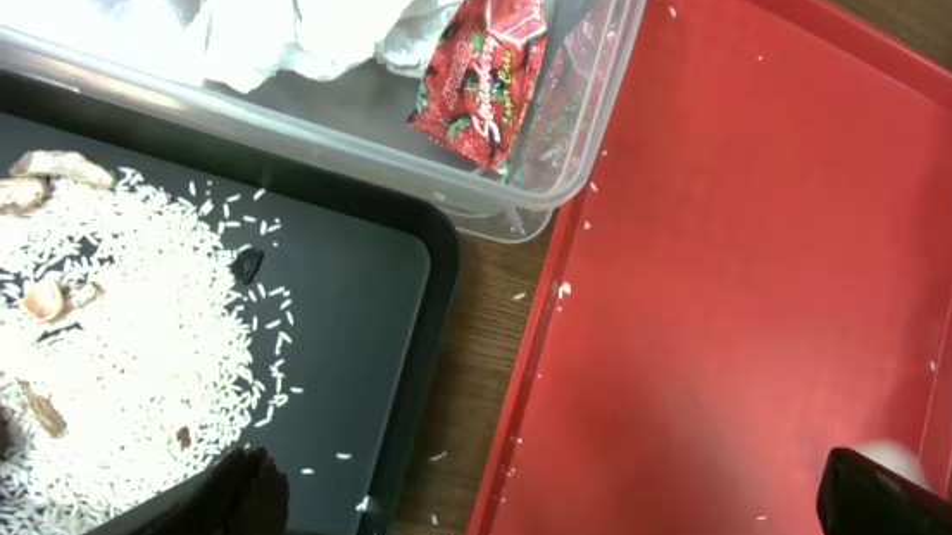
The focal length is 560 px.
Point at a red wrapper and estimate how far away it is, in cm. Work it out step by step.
Location: (488, 56)
Edge pixels: (439, 45), (534, 79)
Apparent span = sqrt((534 - 439)^2 + (79 - 45)^2) = 101 px
True span ≈ 4.9 cm
Depth = focal length * true span / apparent span = 560 * 4.9 / 101 = 27.2 cm
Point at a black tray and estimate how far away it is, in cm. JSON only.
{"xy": [366, 258], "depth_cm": 26.7}
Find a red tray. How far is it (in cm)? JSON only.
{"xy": [756, 339], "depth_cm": 33.0}
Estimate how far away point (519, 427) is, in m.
0.29
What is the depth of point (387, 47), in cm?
25.0
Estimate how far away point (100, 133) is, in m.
0.23
